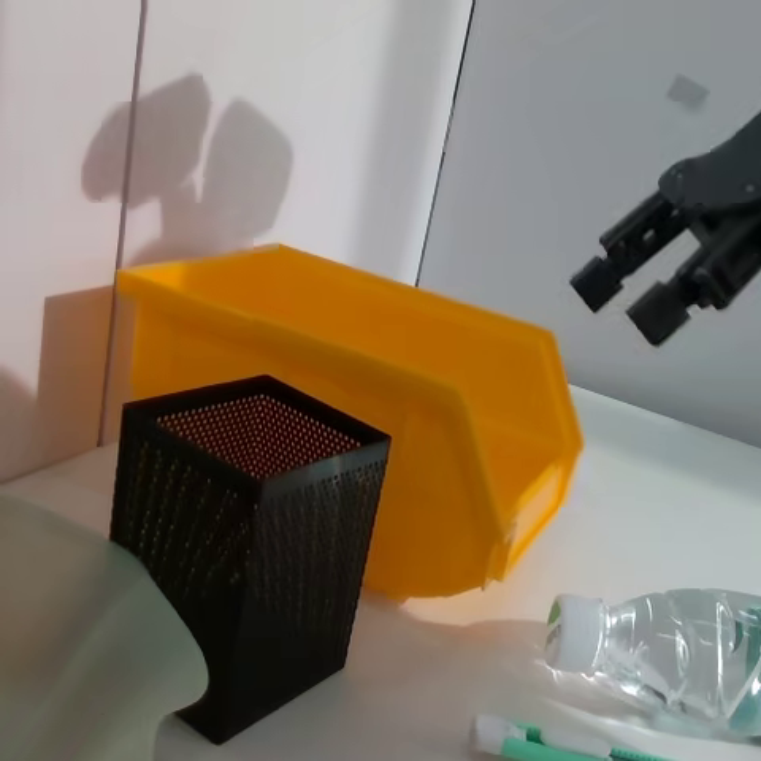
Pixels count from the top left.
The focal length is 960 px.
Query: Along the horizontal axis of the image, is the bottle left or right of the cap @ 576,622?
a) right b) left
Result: a)
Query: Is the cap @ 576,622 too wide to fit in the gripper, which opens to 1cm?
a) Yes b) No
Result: a)
